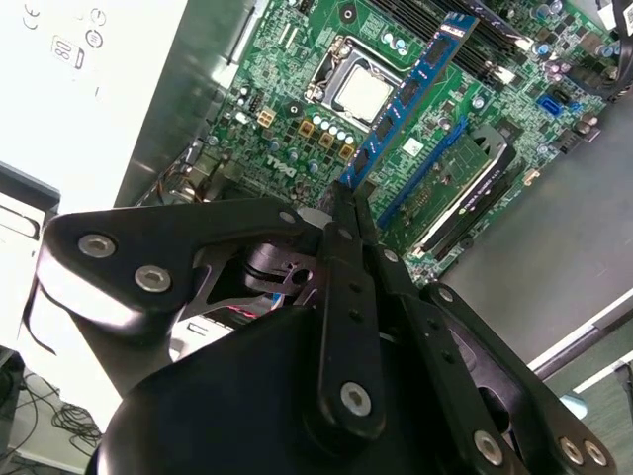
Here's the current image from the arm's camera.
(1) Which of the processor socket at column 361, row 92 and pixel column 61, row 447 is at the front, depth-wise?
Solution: the processor socket at column 361, row 92
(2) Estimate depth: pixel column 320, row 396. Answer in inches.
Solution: 2.4 inches
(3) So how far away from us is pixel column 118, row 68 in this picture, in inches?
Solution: 6.0 inches
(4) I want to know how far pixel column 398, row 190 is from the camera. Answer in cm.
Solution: 33.0 centimetres
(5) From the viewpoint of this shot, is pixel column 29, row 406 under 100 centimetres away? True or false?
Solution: false
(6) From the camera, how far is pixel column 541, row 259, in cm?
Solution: 27.2 centimetres
